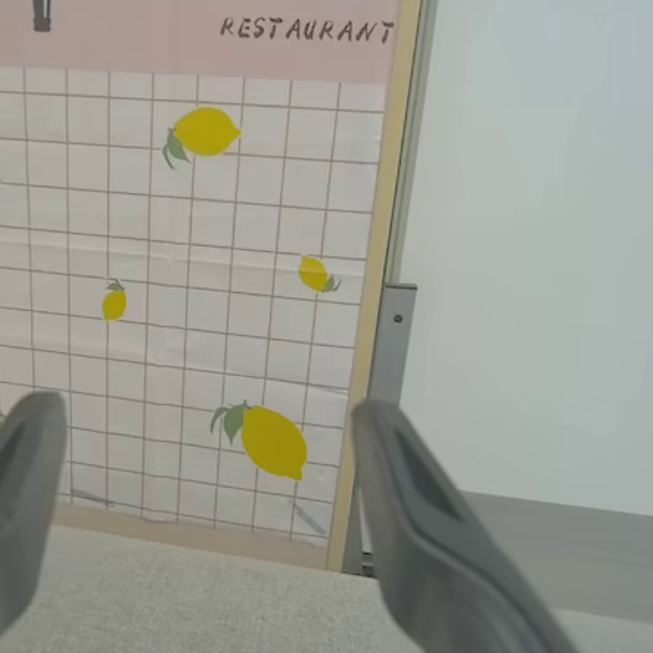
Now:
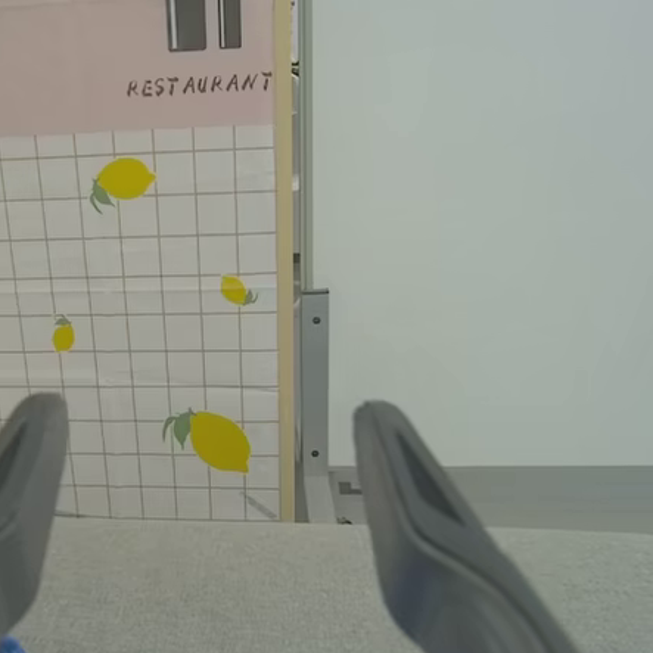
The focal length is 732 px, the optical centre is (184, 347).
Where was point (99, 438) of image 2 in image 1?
[140, 421]
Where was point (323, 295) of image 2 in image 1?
[409, 291]
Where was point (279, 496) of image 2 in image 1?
[332, 510]
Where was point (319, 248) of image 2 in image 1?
[410, 236]
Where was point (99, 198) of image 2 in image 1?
[173, 151]
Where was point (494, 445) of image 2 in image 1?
[580, 483]
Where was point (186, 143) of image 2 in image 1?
[281, 97]
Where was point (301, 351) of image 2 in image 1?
[376, 351]
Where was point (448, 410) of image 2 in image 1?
[533, 437]
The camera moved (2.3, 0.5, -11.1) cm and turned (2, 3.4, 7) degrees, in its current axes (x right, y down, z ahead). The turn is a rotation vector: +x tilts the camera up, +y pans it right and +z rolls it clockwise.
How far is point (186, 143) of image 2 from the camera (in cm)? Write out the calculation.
Same point in image 1: (281, 97)
Lens distortion: small
Corrected for the turn = (281, 97) rotated by (-2, -3.4, -7) degrees = (207, 119)
Shift in y = 119 - 143 = -24 px
Pixels from centre = 119 - 347 = -228 px
Depth = (focal length * move down - pixels from centre * move ahead) / shift = (732 * 0.5 - (-228) * (-11.1)) / (-24) = (366 - 2530.8) / (-24) = -2164.8 / (-24) = 90.2 cm
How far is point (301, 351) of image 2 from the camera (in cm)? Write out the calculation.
Same point in image 1: (376, 351)
Lens distortion: small
Corrected for the turn = (376, 351) rotated by (-2, -3.4, -7) degrees = (331, 356)
Shift in x = 331 - 301 = 30 px
Pixels from centre = 331 - 184 = 147 px
Depth = (focal length * move right - pixels from centre * move ahead) / shift = (732 * 2.3 - 147 * (-11.1)) / 30 = (1683.6 - (-1631.7)) / 30 = 3315.3 / 30 = 110.5 cm
